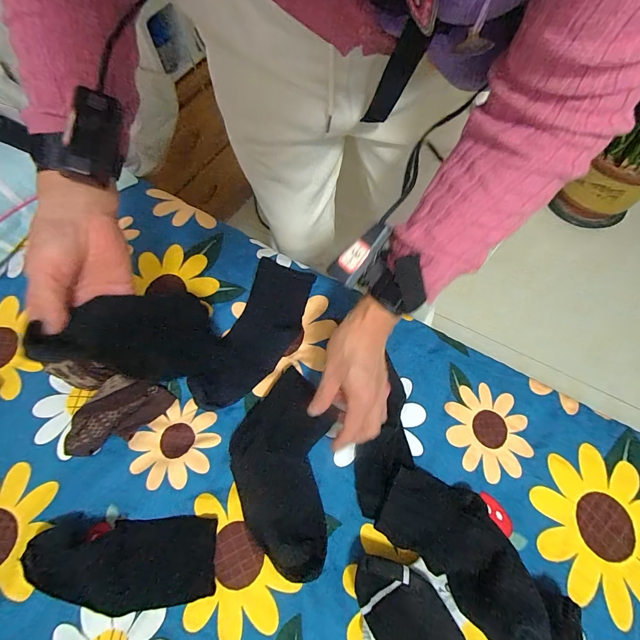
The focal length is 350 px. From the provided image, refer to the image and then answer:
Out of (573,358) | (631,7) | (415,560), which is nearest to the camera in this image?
(631,7)

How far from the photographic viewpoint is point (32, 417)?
0.44 m

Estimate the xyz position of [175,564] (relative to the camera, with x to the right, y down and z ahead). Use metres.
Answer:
(-0.157, 0.266, 0.379)

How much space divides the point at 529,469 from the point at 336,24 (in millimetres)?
505

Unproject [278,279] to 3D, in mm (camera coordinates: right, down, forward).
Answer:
(-61, -59, 505)

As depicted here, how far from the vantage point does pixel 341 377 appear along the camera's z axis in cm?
34.5

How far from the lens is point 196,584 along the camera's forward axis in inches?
14.47

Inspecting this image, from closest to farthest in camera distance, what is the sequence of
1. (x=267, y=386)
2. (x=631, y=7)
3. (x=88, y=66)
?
(x=631, y=7)
(x=88, y=66)
(x=267, y=386)

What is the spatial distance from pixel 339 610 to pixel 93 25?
0.58 meters

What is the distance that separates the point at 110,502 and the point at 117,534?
0.116 feet

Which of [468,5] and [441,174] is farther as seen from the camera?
[441,174]

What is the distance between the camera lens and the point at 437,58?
0.33 m

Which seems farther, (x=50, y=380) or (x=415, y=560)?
(x=50, y=380)

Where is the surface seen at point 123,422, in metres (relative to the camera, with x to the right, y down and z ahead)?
(-0.237, 0.123, 0.419)

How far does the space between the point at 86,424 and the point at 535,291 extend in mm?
1640

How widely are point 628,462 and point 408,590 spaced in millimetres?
298

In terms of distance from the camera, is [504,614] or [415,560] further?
[415,560]

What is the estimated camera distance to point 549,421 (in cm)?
43.4

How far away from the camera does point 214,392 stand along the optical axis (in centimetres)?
44.1

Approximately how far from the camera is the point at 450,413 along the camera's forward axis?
429mm

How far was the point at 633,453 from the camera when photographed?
1.363 ft

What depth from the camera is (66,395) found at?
1.477 ft

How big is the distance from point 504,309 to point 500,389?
4.156ft
